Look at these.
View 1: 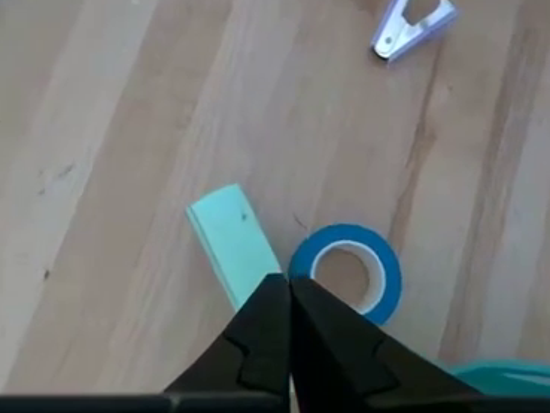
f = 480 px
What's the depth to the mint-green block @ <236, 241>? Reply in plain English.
It's about 9.5 in away.

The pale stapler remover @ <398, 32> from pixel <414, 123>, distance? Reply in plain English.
approx 2.4 in

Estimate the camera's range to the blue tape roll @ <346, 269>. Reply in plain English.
Depth: 11.6 in.

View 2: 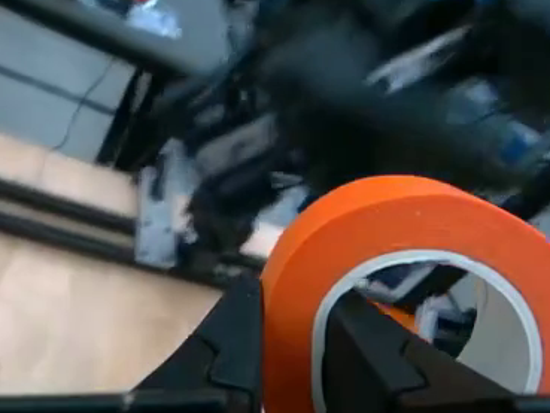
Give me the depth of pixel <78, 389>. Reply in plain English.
Its depth is about 18.4 in.

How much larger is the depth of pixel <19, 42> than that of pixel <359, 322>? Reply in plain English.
Just about 87.7 in.

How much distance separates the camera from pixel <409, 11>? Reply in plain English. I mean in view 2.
Roughly 7.1 in.

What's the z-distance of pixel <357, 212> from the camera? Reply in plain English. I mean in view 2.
Somewhere near 3.6 in.

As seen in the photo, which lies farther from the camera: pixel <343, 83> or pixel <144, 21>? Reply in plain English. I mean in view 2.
Farther: pixel <144, 21>

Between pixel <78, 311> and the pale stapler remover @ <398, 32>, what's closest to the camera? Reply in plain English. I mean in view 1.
The nearer one is pixel <78, 311>.

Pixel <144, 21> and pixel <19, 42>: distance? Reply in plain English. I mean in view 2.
Around 73.5 in, point to point.

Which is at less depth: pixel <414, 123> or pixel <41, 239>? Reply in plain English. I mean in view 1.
I'd say pixel <41, 239>.

